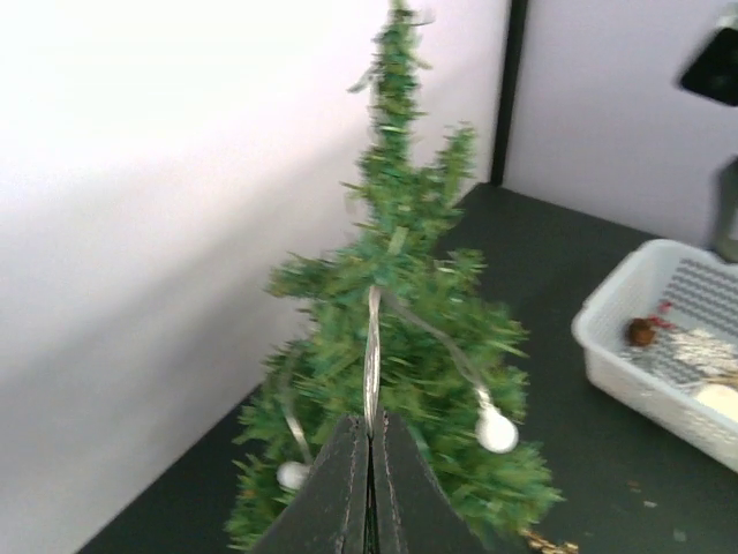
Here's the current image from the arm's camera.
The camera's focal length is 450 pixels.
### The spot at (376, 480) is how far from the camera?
That's 6.5 cm.

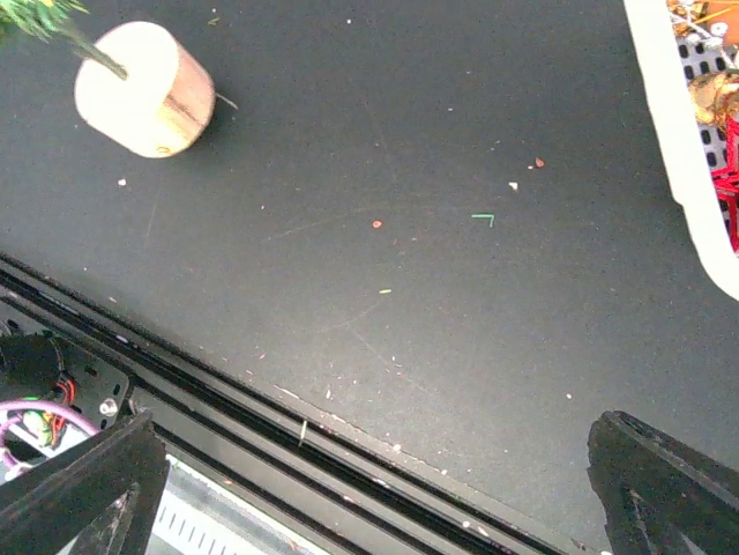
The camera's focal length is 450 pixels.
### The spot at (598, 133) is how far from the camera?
That's 32.9 cm.

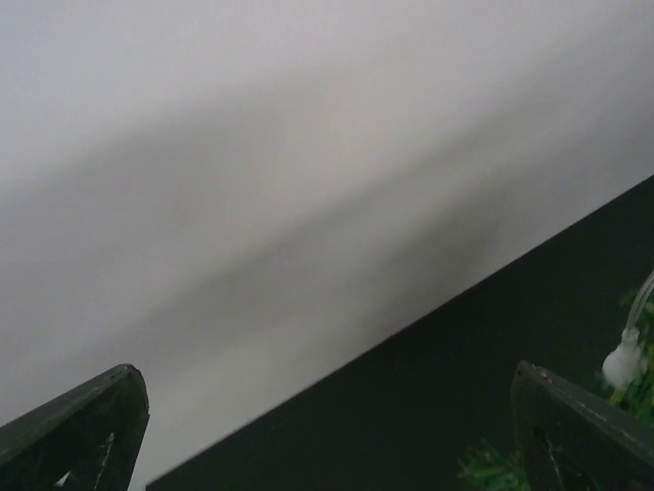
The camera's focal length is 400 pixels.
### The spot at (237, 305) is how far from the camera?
That's 35.5 cm.

